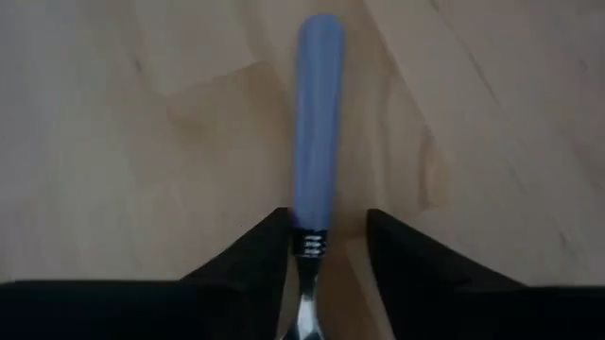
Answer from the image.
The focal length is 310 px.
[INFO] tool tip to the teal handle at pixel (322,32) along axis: 1.9 centimetres
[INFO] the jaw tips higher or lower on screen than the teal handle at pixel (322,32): lower
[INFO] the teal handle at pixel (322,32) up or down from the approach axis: up
